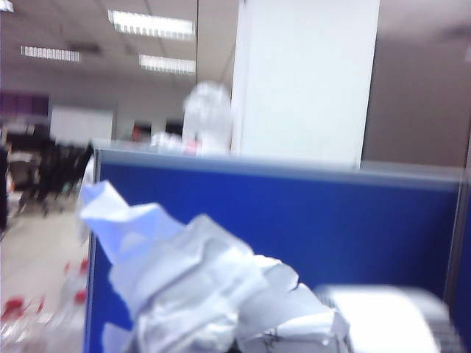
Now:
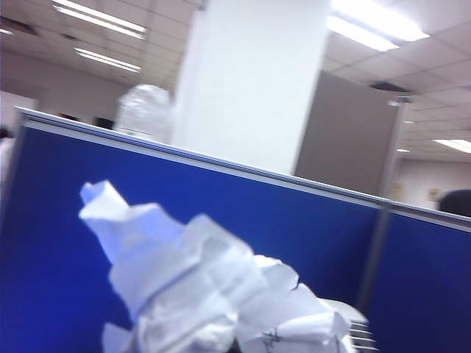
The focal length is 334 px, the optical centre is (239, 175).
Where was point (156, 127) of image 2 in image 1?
[217, 126]
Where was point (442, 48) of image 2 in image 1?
out of view
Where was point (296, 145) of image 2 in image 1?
[361, 124]
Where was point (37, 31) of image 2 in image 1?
[102, 47]
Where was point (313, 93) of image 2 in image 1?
[374, 65]
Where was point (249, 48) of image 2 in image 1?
[298, 30]
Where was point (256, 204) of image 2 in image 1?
[315, 201]
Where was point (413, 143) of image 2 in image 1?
out of view
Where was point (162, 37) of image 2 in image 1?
[214, 32]
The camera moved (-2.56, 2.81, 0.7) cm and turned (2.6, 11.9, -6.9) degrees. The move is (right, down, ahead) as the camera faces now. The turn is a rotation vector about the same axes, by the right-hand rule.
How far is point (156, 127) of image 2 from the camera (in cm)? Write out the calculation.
Match in image 1: (217, 126)
Lens distortion: small
With the camera's turn undone = (217, 126) rotated by (-2.6, -11.9, 6.9) degrees = (151, 133)
Shift in y = 133 - 127 = 6 px, too small to triangulate
Depth ≈ 157.3 cm
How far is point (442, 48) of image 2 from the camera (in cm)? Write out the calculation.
Match in image 1: out of view, so can't triangulate
Depth ≈ 281.0 cm
